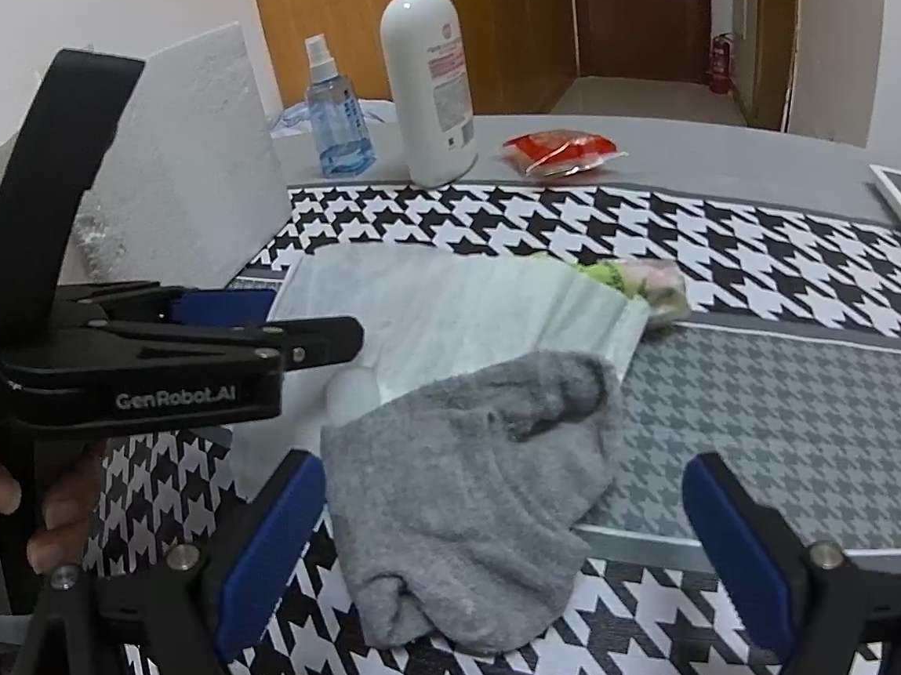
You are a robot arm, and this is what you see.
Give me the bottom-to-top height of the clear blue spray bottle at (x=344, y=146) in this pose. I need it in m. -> It stands 0.116 metres high.
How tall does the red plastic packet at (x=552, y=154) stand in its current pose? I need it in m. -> It stands 0.028 metres high.
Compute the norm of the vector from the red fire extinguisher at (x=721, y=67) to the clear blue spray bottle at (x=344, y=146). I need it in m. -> Roughly 3.435 metres in a straight line.
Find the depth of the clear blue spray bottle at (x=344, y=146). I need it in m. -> Close to 0.381 metres.
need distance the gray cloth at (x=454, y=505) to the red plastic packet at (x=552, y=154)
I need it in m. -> That's roughly 0.251 metres.
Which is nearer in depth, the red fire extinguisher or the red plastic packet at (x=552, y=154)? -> The red plastic packet, it seems.
